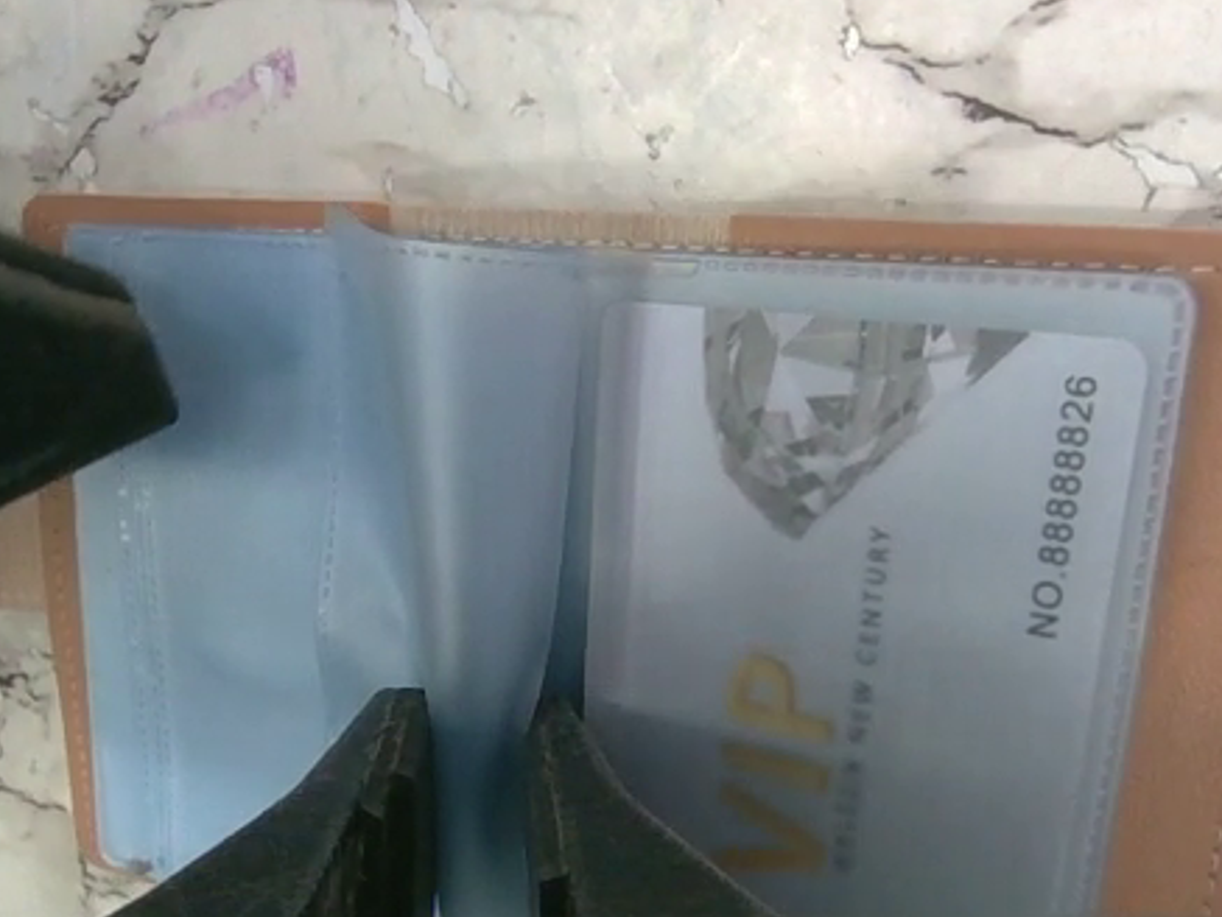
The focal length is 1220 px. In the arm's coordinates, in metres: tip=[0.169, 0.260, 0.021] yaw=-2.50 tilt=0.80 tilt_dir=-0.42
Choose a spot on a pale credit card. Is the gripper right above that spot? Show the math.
Pale credit card: pixel (873, 538)
Where the gripper would land: (513, 700)
Gap right in the image ≈ 0.046 m
Gap up in the image ≈ 0.025 m
Image right, in the arm's axes = (cos(yaw), sin(yaw)) = (cos(-2.50), sin(-2.50)) = (-0.801, -0.598)
Image up, in the arm's axes = (-sin(yaw), cos(yaw)) = (0.598, -0.801)
Move = gap right × image right + gap up × image up = 0.046 × (-0.801, -0.598) + 0.025 × (0.598, -0.801) = (-0.022, -0.048) m
Goal = tip + move = (0.169, 0.260) + (-0.022, -0.048) = (0.147, 0.212) m
Length of the move = √((-0.022)² + (-0.048)²) = 0.053 m
Lined up (within 0.02 m)? 0.053 ≥ 0.02, so no
